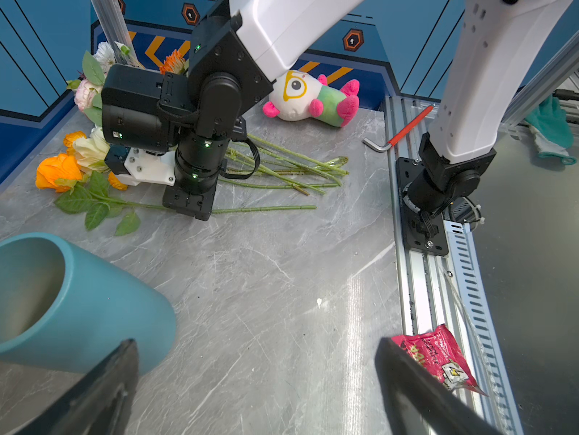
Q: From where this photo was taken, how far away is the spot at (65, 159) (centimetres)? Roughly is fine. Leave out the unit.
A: 38
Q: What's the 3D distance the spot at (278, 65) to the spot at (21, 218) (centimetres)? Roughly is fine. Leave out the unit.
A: 49
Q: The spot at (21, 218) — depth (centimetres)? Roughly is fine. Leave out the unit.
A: 36
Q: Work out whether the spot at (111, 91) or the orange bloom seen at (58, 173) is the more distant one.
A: orange bloom seen at (58, 173)
